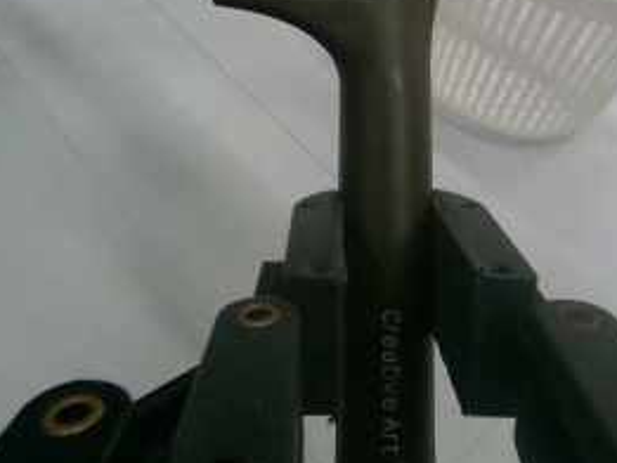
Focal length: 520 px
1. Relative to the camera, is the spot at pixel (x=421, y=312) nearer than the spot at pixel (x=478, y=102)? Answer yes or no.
Yes.
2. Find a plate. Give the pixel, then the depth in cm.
No plate in view, so I can't say.
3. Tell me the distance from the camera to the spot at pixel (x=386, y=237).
I'd say 8.5 centimeters.
